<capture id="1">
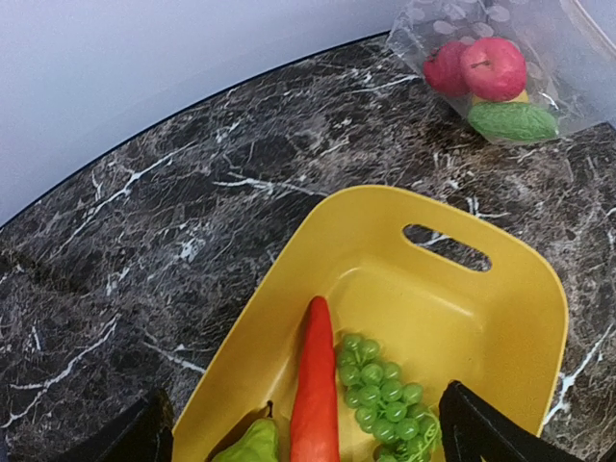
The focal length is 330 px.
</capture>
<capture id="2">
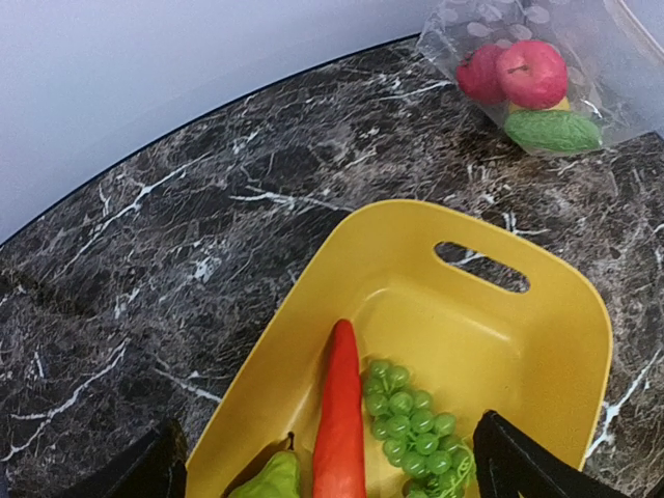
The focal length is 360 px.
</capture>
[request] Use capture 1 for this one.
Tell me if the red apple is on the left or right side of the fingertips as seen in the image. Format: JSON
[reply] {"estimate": "right"}
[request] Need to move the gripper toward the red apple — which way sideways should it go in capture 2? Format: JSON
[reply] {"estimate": "right"}
